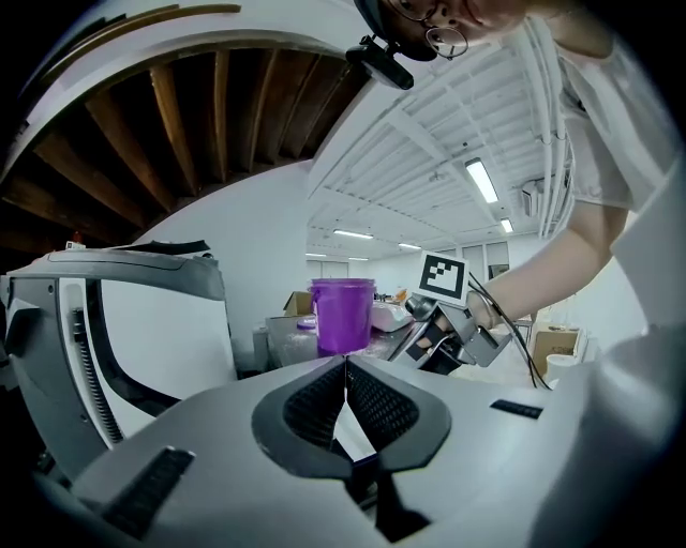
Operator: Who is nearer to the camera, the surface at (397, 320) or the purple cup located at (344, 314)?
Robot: the purple cup located at (344, 314)
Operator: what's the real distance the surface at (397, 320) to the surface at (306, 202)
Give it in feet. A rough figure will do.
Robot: 6 feet
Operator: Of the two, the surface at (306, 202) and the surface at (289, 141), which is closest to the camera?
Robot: the surface at (289, 141)
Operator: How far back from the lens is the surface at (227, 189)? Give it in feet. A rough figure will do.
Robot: 4 feet
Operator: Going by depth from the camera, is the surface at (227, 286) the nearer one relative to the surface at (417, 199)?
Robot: yep
